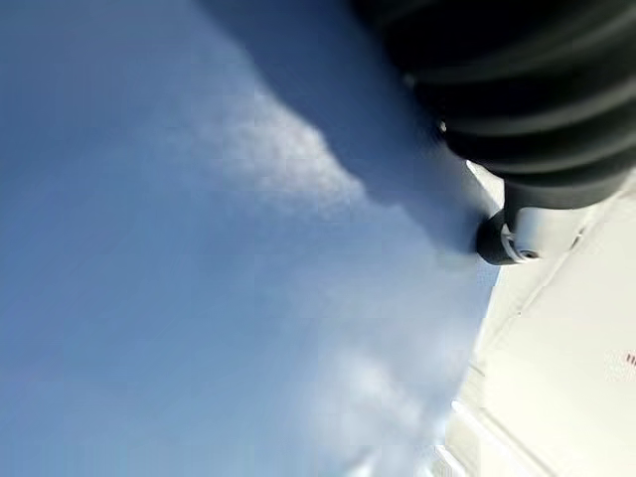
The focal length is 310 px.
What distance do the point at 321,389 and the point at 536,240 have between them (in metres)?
0.081

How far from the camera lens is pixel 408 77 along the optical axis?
8.5 cm

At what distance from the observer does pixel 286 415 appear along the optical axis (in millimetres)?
71

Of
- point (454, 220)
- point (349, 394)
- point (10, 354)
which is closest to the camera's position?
point (10, 354)

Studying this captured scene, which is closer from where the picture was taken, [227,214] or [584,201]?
[227,214]

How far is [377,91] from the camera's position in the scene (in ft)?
0.238

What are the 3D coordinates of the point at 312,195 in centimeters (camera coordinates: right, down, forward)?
(-0.2, -1.1, 5.8)

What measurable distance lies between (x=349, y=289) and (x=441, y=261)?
0.163 feet

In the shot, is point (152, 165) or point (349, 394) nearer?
point (152, 165)

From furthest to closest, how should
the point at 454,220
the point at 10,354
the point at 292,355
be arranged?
the point at 454,220 → the point at 292,355 → the point at 10,354

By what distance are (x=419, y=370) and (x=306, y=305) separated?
8.6 cm

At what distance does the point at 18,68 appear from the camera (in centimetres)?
3.3

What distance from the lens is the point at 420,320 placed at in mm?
107

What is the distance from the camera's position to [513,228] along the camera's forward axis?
0.341ft

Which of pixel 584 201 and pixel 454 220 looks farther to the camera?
pixel 454 220

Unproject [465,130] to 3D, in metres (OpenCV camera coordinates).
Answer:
(0.032, -0.029, 0.071)

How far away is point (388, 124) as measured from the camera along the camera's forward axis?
77 millimetres

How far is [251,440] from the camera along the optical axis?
0.211 feet

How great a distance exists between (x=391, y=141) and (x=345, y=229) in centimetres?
2.8

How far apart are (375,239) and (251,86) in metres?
0.047

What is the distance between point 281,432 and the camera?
0.073 meters

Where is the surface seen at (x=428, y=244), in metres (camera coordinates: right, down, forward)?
(0.035, -0.004, 0.106)

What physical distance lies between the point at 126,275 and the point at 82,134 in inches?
0.71
